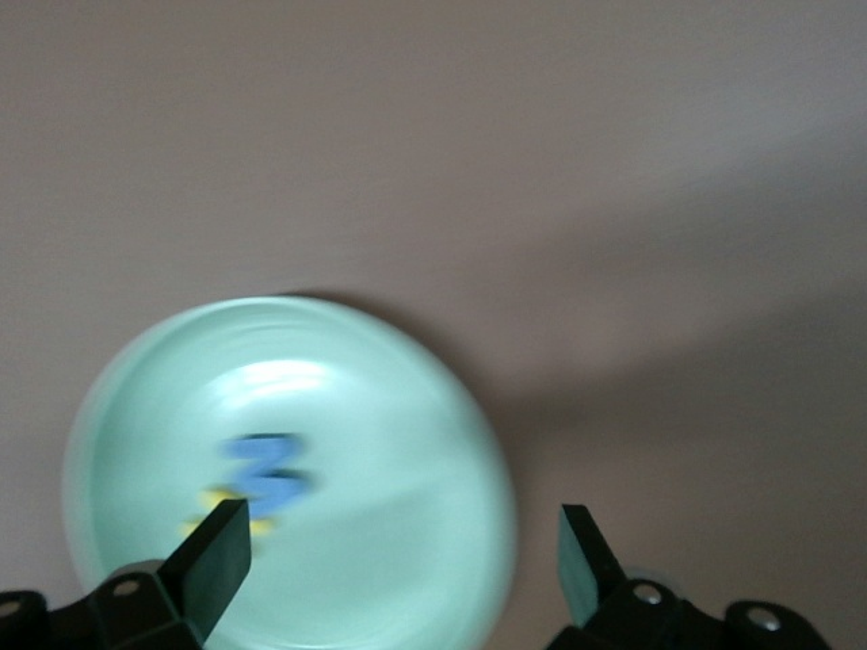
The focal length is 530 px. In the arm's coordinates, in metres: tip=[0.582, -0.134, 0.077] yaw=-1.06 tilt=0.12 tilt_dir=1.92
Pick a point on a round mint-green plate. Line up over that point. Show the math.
Round mint-green plate: at (393, 459)
Spot straight below the gripper: (434, 459)
Gap right in the image ≈ -0.019 m
Gap up in the image ≈ -0.002 m
Image right, in the arm's axes = (cos(yaw), sin(yaw)) = (cos(-1.06), sin(-1.06)) = (0.489, -0.872)
Image up, in the arm's axes = (-sin(yaw), cos(yaw)) = (0.872, 0.489)
Move = gap right × image right + gap up × image up = -0.019 × (0.489, -0.872) + (-0.002) × (0.872, 0.489) = (-0.011, 0.016) m
Target = tip + move = (0.582, -0.134) + (-0.011, 0.016) = (0.571, -0.118) m
Distance to move = √((-0.011)² + 0.016²) = 0.019 m
Already lined up (within 0.02 m)? 0.019 < 0.02, so yes
